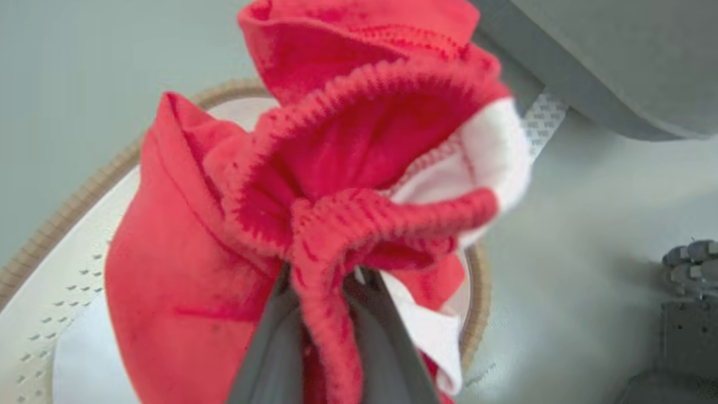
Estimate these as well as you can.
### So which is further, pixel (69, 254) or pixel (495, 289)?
pixel (495, 289)

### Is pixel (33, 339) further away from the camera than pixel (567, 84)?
no

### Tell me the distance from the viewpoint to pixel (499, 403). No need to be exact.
about 0.37 m

